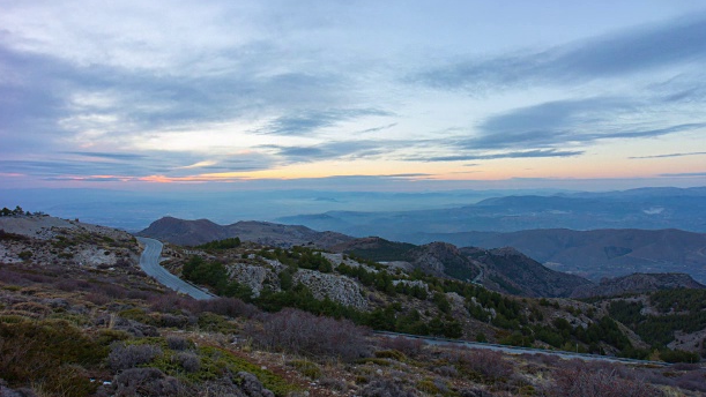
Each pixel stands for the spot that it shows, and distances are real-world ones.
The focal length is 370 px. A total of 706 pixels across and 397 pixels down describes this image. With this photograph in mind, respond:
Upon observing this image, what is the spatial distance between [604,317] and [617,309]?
18405 mm

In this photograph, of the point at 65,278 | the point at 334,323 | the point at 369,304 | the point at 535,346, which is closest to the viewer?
the point at 334,323

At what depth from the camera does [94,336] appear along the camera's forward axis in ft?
25.5

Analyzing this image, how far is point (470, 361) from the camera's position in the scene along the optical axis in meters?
11.8

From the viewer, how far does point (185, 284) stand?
28.0 metres

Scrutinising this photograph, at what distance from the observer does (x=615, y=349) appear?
32.4 m

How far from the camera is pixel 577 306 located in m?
43.0

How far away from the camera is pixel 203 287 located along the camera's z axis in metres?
27.5

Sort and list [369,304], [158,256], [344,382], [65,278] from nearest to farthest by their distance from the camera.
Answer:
1. [344,382]
2. [65,278]
3. [369,304]
4. [158,256]

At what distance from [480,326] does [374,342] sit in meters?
20.0

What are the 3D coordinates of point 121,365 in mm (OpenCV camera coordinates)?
(-3969, 2876, 6386)

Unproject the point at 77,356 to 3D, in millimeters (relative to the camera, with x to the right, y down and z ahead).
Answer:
(-4814, 2769, 6514)

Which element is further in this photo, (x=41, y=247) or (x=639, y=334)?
(x=639, y=334)

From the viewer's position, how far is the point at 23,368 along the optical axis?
17.4 feet

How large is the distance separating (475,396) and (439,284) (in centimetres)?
3373

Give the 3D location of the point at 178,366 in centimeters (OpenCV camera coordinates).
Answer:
(-313, 303, 667)

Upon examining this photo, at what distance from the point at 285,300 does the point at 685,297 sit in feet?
187

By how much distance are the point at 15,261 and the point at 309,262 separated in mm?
22970

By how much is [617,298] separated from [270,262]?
5530 centimetres

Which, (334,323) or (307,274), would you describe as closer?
(334,323)

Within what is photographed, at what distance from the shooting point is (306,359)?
9029mm

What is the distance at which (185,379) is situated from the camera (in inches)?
239

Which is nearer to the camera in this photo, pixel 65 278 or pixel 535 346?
pixel 65 278
